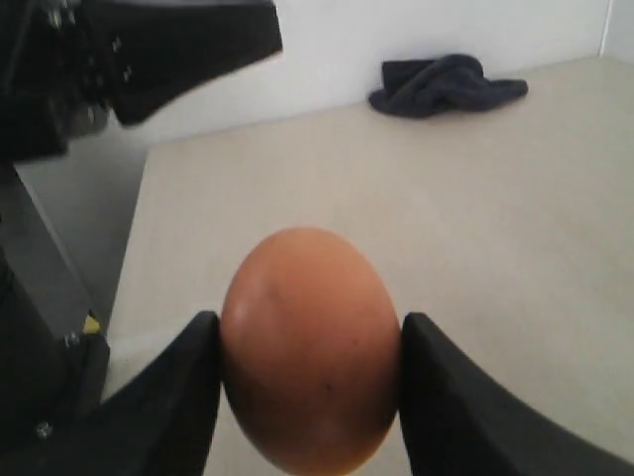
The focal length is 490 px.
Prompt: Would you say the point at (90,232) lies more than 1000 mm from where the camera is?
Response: No

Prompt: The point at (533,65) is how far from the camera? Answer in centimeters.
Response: About 77.0 cm

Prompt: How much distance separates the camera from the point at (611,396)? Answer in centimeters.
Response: About 29.5 cm

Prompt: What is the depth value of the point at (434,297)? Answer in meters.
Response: About 0.382 m

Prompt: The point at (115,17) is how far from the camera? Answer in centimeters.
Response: About 17.7 cm

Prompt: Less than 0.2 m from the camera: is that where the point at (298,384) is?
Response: Yes

